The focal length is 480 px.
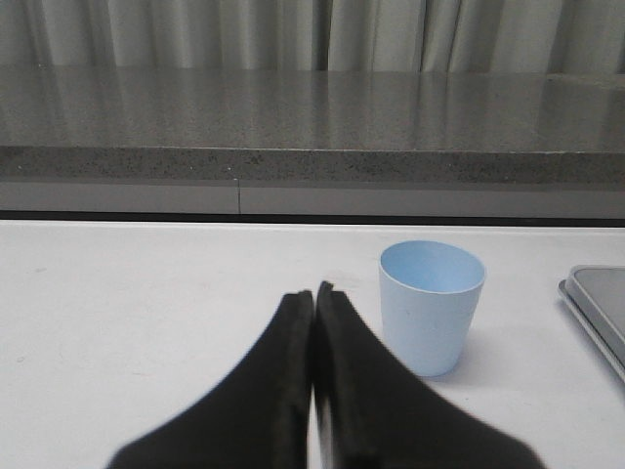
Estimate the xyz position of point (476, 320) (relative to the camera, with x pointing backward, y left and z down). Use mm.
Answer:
(-424, -143, 95)

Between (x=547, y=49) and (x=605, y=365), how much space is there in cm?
92.0

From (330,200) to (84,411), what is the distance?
1.152 ft

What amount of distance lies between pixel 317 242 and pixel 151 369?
9.48 inches

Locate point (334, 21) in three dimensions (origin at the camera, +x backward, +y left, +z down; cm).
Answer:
(-105.8, -4.7, -41.9)

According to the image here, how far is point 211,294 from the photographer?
0.456m

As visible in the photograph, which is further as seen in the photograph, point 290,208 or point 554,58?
point 554,58

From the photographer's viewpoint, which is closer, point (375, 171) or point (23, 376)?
point (23, 376)

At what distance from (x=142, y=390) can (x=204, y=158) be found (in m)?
0.288

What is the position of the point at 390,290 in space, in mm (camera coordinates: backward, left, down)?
(-341, -55, 55)

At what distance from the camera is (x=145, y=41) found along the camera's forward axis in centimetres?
109.4

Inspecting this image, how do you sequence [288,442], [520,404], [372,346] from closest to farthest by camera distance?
1. [288,442]
2. [372,346]
3. [520,404]

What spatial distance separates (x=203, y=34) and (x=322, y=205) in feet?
2.186

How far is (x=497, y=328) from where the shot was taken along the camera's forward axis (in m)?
0.415

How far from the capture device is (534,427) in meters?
0.320

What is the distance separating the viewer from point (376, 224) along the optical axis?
23.89 inches

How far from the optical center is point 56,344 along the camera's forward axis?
39.0cm

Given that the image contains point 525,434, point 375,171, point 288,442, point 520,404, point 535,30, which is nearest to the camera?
point 288,442

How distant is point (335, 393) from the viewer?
0.264 ft

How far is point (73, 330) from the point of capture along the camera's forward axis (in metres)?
0.406

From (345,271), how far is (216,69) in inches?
29.77

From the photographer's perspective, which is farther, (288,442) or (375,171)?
(375,171)

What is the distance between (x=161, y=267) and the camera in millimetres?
501
